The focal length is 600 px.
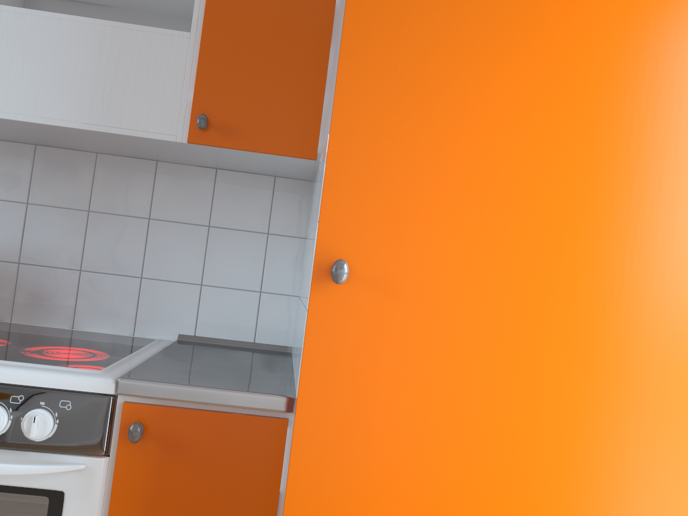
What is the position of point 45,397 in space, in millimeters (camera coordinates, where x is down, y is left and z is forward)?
(289, 556, 1179)

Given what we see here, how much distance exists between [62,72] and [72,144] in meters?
0.30

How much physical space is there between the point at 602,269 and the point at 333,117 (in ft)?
1.65

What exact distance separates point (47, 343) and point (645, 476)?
1335mm

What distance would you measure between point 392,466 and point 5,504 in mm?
785

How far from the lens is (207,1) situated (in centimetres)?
154

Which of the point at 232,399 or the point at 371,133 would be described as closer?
the point at 371,133

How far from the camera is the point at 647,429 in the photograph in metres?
0.96

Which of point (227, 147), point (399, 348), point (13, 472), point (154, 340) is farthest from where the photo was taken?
point (154, 340)

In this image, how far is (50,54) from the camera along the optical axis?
1522mm

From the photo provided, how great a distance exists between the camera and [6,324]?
1.73 meters

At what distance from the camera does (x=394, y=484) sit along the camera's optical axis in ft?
3.14

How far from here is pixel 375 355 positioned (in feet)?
3.17

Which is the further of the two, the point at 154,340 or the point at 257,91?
the point at 154,340

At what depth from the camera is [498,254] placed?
3.19ft

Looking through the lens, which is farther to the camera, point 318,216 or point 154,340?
point 154,340

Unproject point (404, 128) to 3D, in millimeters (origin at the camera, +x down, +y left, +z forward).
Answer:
(-202, -130, 982)

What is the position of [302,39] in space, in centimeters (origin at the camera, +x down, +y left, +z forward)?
(-55, 6, 156)

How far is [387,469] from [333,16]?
1.15 metres

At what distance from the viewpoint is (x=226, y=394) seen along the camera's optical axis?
1.21 m

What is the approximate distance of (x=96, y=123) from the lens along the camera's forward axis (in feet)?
5.00

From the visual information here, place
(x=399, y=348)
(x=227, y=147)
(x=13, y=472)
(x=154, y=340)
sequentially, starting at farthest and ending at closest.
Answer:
(x=154, y=340) → (x=227, y=147) → (x=13, y=472) → (x=399, y=348)

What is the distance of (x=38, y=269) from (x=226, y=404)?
966 mm
